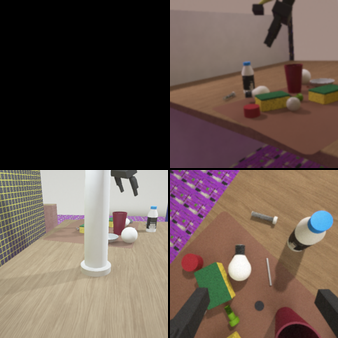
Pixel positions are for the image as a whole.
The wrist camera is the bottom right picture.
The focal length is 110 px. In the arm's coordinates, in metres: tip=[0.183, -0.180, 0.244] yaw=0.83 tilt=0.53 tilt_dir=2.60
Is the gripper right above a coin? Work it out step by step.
Coin: pixel (259, 305)
Where the gripper would land: (264, 279)
Offset right in the image ≈ -0.012 m
Offset up in the image ≈ -0.064 m
Image right, in the arm's axes = (cos(yaw), sin(yaw)) = (cos(0.83), sin(0.83)) = (0.675, 0.738)
Image up, in the arm's axes = (-sin(yaw), cos(yaw)) = (-0.738, 0.675)
Move = offset right * image right + offset up * image up = -0.012 * (0.675, 0.738) + (-0.064) * (-0.738, 0.675) = (0.039, -0.052) m
Target = tip + move = (0.183, -0.180) + (0.039, -0.052) = (0.222, -0.232) m
Distance to move = sqrt(0.039^2 + (-0.052)^2) = 0.065 m
Lined up (within 0.02 m)? 0.065 >= 0.02, so no
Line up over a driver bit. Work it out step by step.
Driver bit: pixel (269, 271)
Where the gripper would land: (264, 279)
Offset right in the image ≈ 0.013 m
Offset up in the image ≈ 0.020 m
Image right, in the arm's axes = (cos(yaw), sin(yaw)) = (cos(0.83), sin(0.83)) = (0.675, 0.738)
Image up, in the arm's axes = (-sin(yaw), cos(yaw)) = (-0.738, 0.675)
Move = offset right * image right + offset up * image up = 0.013 * (0.675, 0.738) + 0.020 * (-0.738, 0.675) = (-0.006, 0.023) m
Target = tip + move = (0.183, -0.180) + (-0.006, 0.023) = (0.177, -0.157) m
Distance to move = sqrt((-0.006)^2 + 0.023^2) = 0.024 m
Lined up to begin with (within 0.02 m)? 0.024 >= 0.02, so no
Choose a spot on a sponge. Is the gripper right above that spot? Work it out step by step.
Sponge: pixel (215, 284)
Where the gripper would land: (264, 279)
Offset right in the image ≈ -0.112 m
Offset up in the image ≈ -0.009 m
Image right, in the arm's axes = (cos(yaw), sin(yaw)) = (cos(0.83), sin(0.83)) = (0.675, 0.738)
Image up, in the arm's axes = (-sin(yaw), cos(yaw)) = (-0.738, 0.675)
Move = offset right * image right + offset up * image up = -0.112 * (0.675, 0.738) + (-0.009) * (-0.738, 0.675) = (-0.069, -0.089) m
Target = tip + move = (0.183, -0.180) + (-0.069, -0.089) = (0.114, -0.269) m
Distance to move = sqrt((-0.069)^2 + (-0.089)^2) = 0.113 m
Lined up (within 0.02 m)? 0.113 >= 0.02, so no
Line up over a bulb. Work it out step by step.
Bulb: pixel (239, 264)
Where the gripper would land: (264, 279)
Offset right in the image ≈ -0.051 m
Offset up in the image ≈ 0.036 m
Image right, in the arm's axes = (cos(yaw), sin(yaw)) = (cos(0.83), sin(0.83)) = (0.675, 0.738)
Image up, in the arm's axes = (-sin(yaw), cos(yaw)) = (-0.738, 0.675)
Move = offset right * image right + offset up * image up = -0.051 * (0.675, 0.738) + 0.036 * (-0.738, 0.675) = (-0.061, -0.013) m
Target = tip + move = (0.183, -0.180) + (-0.061, -0.013) = (0.122, -0.193) m
Distance to move = sqrt((-0.061)^2 + (-0.013)^2) = 0.062 m
Lined up to begin with (within 0.02 m)? 0.062 >= 0.02, so no
